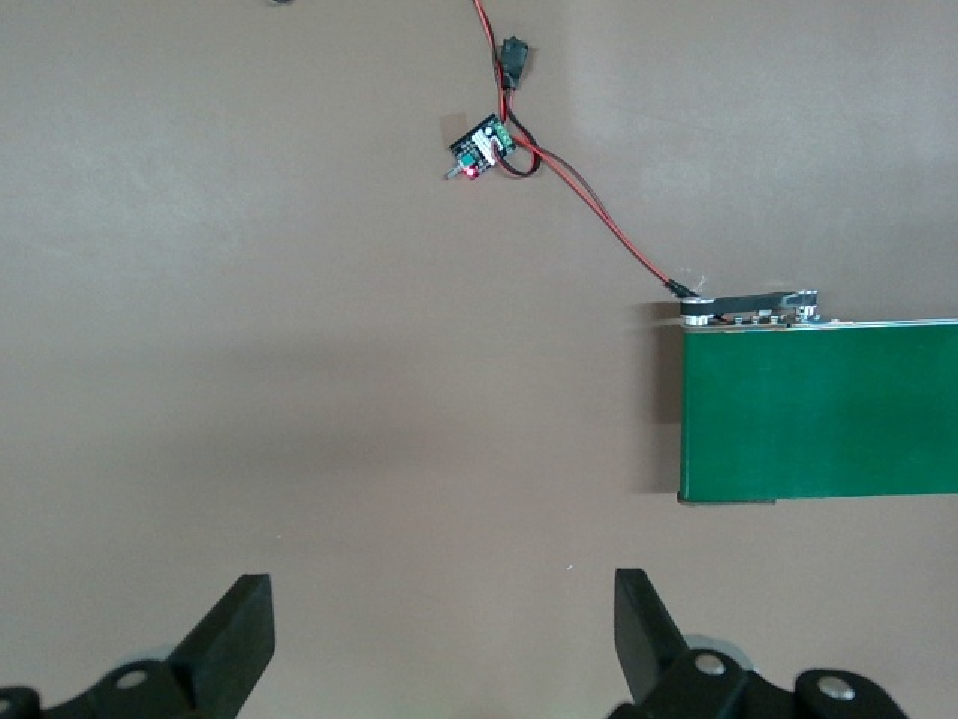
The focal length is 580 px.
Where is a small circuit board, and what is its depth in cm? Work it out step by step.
Position in the image: (487, 141)
Edges: (446, 173), (506, 130)
Apparent span = √((506 − 446)² + (173 − 130)²) = 74 px
Actual span ≈ 6.4 cm
Depth = focal length × actual span ÷ apparent span = 580 × 6.4 ÷ 74 = 50.2 cm
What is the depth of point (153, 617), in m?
0.63
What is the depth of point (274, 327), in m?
0.56
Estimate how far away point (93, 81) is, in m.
0.52
